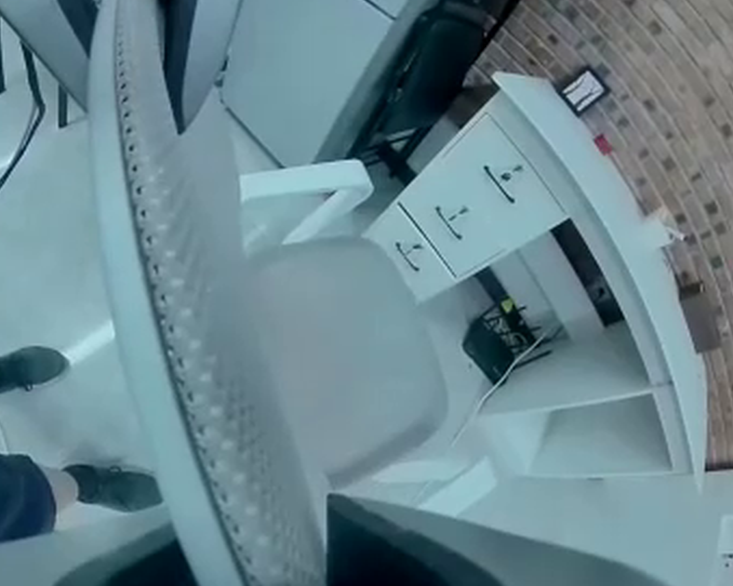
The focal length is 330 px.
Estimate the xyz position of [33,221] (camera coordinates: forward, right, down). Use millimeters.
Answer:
(652, -958, -259)

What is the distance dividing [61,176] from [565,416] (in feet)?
7.008

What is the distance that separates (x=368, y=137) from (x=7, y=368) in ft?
3.891

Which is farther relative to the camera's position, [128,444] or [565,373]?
[565,373]

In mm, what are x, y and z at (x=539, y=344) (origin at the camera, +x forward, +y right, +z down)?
(1406, 764, 207)

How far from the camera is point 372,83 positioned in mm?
877

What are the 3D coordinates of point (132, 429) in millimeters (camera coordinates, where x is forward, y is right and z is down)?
(619, -565, 332)

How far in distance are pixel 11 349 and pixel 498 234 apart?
1.330 metres

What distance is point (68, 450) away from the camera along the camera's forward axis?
20.08 inches

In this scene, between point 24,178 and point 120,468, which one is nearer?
point 120,468

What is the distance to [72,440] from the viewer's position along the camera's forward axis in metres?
0.527

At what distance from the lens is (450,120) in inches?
51.08

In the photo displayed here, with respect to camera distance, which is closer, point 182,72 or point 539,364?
point 182,72

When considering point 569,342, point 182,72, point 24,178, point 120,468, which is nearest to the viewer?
point 182,72

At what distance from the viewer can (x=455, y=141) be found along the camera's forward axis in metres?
0.840

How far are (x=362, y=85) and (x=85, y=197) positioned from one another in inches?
34.96

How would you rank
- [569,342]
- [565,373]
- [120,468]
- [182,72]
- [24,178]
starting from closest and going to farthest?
[182,72], [120,468], [24,178], [565,373], [569,342]

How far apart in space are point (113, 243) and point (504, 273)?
154.1cm

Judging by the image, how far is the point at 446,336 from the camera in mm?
1317

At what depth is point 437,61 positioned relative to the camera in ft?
2.899

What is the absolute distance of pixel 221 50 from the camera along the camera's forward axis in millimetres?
110

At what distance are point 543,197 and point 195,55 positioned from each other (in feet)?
2.737

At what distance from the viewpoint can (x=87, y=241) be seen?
0.726 meters
